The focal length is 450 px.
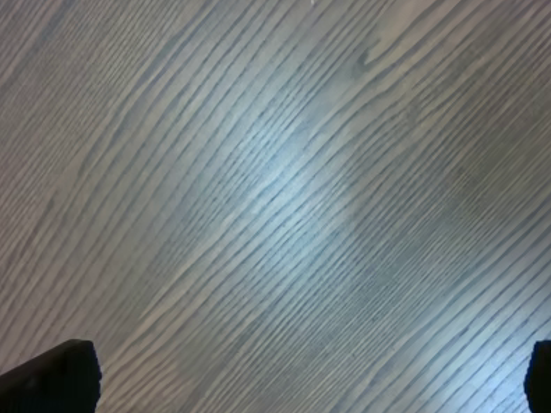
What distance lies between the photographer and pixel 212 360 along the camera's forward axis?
0.377 m

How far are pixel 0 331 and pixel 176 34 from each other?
299mm

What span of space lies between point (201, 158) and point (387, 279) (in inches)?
6.72

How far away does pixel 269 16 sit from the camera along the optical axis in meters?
0.332

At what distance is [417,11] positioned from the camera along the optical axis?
12.26 inches

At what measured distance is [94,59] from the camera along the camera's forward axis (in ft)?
1.186

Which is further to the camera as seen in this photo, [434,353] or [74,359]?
[434,353]

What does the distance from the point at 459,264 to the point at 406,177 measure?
0.249ft

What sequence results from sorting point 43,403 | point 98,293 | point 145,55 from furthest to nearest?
point 98,293 > point 145,55 > point 43,403

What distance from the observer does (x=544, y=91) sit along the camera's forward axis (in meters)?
0.302

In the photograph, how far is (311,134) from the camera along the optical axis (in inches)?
13.28

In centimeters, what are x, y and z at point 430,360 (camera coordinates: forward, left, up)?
(34.3, -12.0, -11.9)

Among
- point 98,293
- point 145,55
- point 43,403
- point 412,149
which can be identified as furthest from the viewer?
point 98,293

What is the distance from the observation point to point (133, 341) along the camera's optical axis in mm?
389

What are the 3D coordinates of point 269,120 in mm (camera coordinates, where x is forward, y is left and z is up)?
(342, 4, 65)

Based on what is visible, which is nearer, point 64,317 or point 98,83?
point 98,83

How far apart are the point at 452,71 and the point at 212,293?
0.815 ft

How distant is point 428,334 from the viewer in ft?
1.117

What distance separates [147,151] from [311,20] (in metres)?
0.161

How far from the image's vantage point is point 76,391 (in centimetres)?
9.0

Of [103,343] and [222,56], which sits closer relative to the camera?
[222,56]

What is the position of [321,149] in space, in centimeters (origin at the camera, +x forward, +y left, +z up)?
(33.7, -3.5, 4.2)

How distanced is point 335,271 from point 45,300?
0.819 ft
